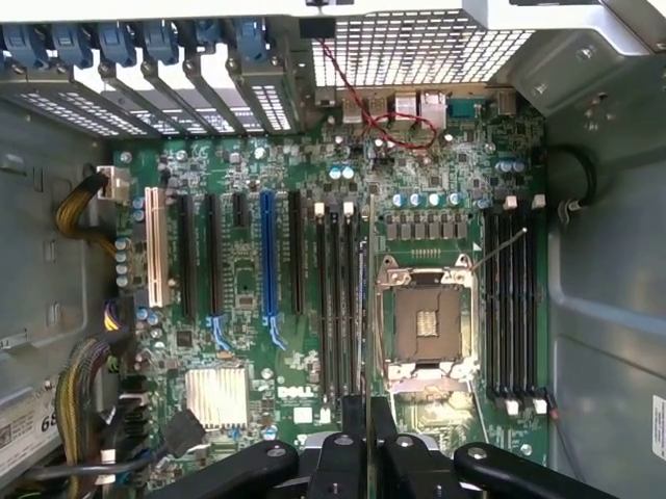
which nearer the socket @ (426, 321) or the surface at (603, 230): The surface at (603, 230).
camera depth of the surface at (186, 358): 31.0 centimetres.
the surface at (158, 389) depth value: 31.1 centimetres.
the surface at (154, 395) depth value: 31.1 centimetres.
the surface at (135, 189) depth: 30.5 centimetres.
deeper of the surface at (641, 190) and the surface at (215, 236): The surface at (215, 236).
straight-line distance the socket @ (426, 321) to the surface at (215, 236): 16.8 centimetres.
